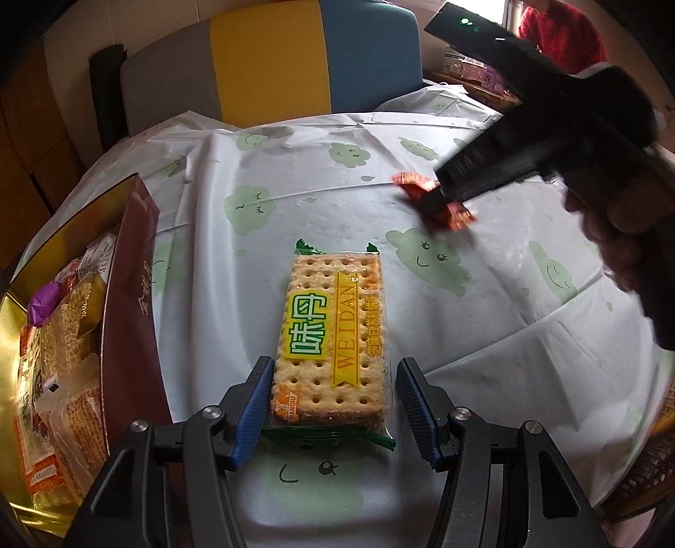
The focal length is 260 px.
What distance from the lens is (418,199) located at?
20.2 cm

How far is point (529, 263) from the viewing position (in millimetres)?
167

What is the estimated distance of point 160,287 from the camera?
0.516 feet

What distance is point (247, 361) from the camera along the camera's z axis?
125 mm

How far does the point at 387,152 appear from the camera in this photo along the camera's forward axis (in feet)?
0.860

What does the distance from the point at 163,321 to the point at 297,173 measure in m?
0.178

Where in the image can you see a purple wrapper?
(44, 302)

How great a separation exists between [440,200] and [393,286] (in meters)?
0.081

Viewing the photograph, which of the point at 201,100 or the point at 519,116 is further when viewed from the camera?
the point at 201,100

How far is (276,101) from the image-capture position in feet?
2.199

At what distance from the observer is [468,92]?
674mm

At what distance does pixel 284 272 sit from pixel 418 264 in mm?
87

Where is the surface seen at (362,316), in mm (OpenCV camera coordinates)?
(13, 10, 119)

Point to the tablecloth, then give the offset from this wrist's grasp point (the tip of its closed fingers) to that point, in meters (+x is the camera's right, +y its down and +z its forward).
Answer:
[484, 320], offset (0.091, -0.019, 0.008)

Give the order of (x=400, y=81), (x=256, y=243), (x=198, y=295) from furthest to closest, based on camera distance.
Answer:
(x=400, y=81)
(x=256, y=243)
(x=198, y=295)

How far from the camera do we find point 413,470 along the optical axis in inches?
3.67

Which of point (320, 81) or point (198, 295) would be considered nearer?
point (198, 295)

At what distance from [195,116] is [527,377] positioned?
897mm

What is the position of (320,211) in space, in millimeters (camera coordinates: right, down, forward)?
(-11, -65, 195)
